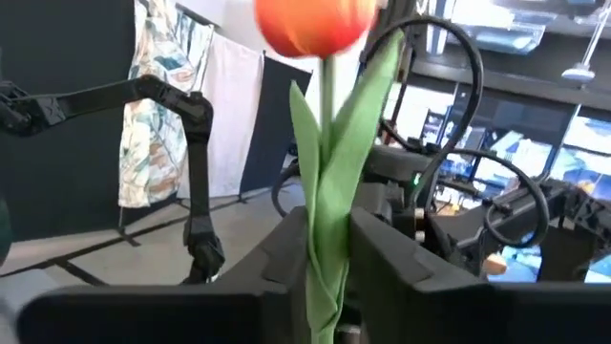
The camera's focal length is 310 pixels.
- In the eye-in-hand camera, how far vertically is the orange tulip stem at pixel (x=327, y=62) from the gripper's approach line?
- On the wrist cam picture, the orange tulip stem at pixel (x=327, y=62) is away from where the fingers aim, vertically, by 53 mm up.
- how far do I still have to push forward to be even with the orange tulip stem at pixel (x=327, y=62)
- Along where the gripper points, the separation between its tips and the orange tulip stem at pixel (x=327, y=62) is 10 mm.
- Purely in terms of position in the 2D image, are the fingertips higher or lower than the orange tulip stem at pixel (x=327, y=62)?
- In the 2D image, the fingertips appear lower than the orange tulip stem at pixel (x=327, y=62).
